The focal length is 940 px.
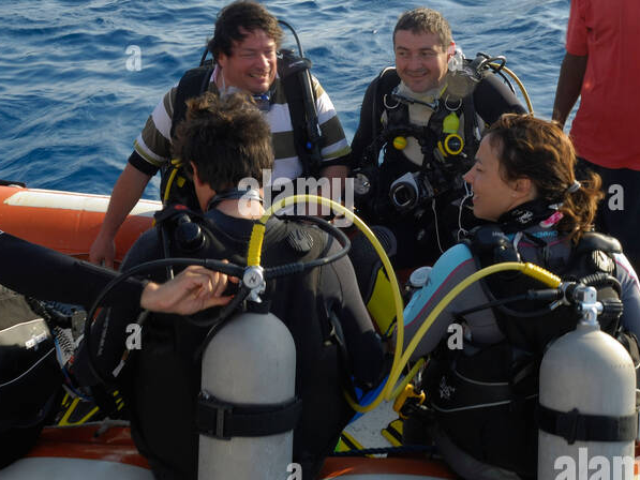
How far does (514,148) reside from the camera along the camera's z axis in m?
2.47

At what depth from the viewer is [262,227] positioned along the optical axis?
7.03 feet

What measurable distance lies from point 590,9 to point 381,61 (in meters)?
5.37

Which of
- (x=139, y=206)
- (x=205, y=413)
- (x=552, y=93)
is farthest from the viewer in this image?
(x=552, y=93)

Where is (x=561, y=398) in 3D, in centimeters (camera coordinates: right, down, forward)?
(57, 37, 224)

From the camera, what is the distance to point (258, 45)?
3.41 meters

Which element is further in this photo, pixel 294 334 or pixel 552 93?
pixel 552 93

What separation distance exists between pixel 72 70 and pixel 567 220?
7192mm

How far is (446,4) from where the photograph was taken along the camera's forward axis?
11358 millimetres

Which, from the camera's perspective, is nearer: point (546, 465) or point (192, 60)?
point (546, 465)

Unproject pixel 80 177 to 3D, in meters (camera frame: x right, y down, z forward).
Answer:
(-1.76, -0.46, 6.90)

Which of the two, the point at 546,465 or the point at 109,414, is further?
the point at 109,414

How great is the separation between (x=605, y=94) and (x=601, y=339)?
70.8 inches

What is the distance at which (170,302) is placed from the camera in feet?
6.95

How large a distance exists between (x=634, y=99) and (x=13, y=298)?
7.94 feet

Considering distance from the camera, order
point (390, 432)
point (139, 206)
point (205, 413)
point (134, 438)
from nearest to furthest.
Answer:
point (205, 413) → point (134, 438) → point (390, 432) → point (139, 206)

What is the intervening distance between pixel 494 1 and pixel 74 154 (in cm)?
636

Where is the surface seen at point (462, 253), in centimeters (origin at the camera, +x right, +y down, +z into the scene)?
(37, 4, 248)

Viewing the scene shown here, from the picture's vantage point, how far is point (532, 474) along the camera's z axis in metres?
2.59

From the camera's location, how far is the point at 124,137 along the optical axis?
7.52m

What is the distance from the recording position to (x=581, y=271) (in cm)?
241

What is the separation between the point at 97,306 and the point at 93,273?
0.12m

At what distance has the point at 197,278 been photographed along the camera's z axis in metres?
2.11
